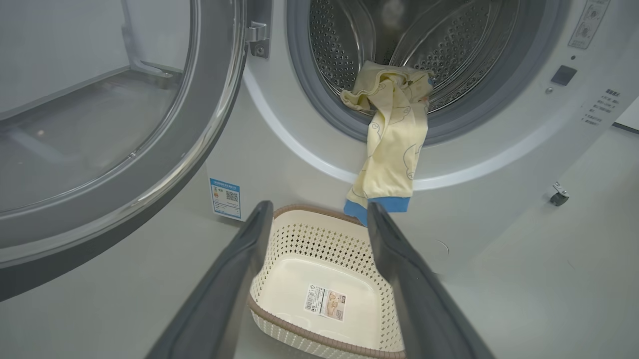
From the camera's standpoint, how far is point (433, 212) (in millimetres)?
453

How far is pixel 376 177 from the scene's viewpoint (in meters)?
0.406

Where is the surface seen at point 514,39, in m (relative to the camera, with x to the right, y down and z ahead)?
(0.258, -0.178, 0.313)

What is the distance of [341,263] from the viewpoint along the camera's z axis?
55.0cm

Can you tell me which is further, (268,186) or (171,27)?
(268,186)

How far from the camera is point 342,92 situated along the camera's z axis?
439 mm

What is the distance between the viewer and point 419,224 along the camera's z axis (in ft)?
1.569

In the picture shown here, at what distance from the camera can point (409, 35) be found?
571 millimetres

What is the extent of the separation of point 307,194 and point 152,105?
30.4cm

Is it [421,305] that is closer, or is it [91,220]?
[421,305]

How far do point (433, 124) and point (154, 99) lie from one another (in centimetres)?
37.0

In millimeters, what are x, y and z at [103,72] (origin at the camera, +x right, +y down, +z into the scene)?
(-172, -80, 187)

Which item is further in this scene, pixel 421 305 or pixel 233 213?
pixel 233 213

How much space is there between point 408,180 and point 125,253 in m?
0.558

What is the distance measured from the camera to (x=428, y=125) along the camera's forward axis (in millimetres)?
389

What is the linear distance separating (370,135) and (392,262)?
0.325 meters

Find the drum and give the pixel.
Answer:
(449,40)

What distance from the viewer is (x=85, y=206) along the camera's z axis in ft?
0.561
